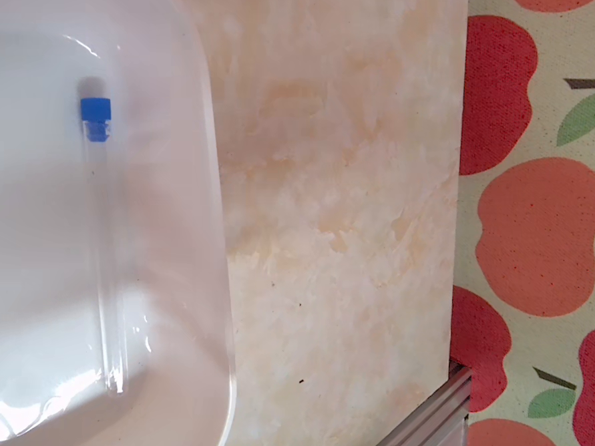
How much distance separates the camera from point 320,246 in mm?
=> 408 millimetres
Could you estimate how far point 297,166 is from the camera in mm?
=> 373 millimetres
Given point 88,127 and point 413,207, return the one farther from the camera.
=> Point 413,207
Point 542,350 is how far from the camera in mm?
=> 677 millimetres
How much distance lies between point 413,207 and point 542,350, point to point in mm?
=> 293 millimetres
